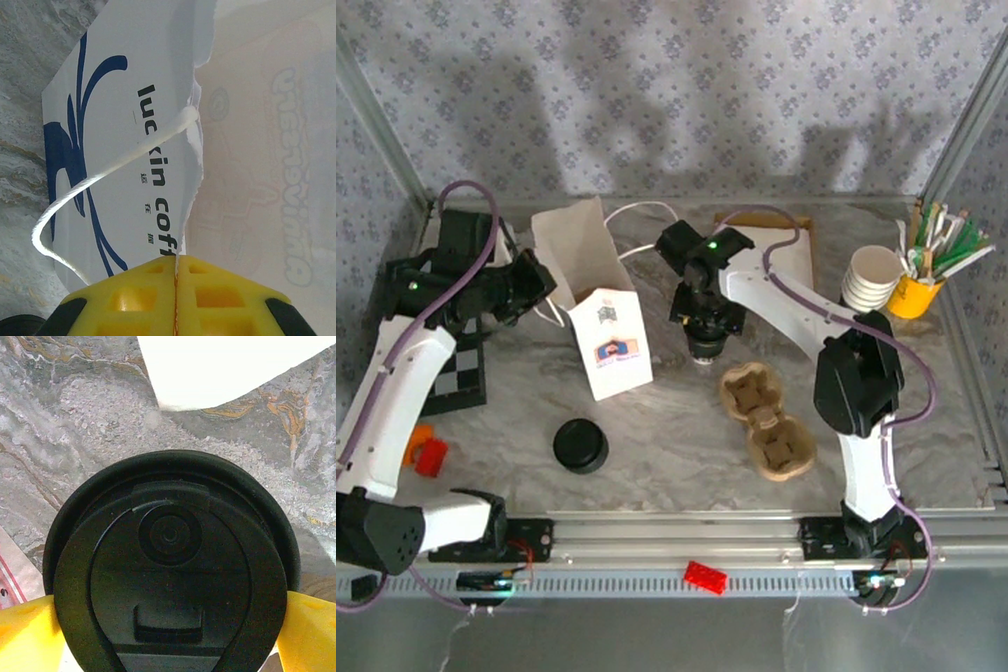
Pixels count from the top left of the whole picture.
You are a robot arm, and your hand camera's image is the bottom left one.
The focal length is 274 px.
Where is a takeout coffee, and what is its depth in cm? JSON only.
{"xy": [169, 559], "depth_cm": 8.0}
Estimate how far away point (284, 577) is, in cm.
8.0
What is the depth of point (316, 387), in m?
0.178
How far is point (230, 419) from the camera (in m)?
0.185
